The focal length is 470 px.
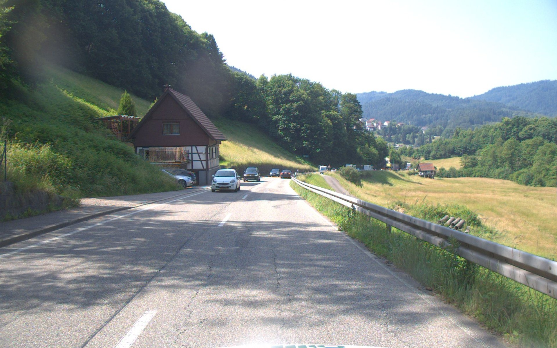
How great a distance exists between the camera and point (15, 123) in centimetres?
2481

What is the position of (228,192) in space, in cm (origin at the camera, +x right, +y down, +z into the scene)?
(-360, 132, 3068)

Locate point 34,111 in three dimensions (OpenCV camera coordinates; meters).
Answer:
(-17.25, -3.95, 32.56)

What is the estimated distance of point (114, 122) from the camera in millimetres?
46172

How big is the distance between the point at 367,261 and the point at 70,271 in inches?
190

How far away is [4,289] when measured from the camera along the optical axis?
600cm

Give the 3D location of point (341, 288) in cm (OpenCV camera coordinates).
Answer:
(78, 150, 627)

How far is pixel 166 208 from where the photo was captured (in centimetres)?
1827

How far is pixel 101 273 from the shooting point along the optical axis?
697cm

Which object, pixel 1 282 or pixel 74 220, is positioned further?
pixel 74 220

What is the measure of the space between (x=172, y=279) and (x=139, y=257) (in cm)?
191

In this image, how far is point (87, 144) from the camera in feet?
90.3

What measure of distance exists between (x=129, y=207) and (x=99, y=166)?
26.8 ft

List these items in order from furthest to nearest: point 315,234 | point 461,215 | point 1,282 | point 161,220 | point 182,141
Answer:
point 461,215 > point 182,141 > point 161,220 > point 315,234 > point 1,282

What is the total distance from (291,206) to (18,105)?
67.5 ft

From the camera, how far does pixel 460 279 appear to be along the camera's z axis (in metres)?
5.69

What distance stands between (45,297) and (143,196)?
64.4ft

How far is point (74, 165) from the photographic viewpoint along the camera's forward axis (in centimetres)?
2263

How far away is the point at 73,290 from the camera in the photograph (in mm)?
6003

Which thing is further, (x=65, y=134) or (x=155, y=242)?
(x=65, y=134)

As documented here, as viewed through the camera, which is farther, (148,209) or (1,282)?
(148,209)

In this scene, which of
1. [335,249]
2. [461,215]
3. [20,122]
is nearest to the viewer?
[335,249]

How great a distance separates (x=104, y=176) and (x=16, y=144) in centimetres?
422
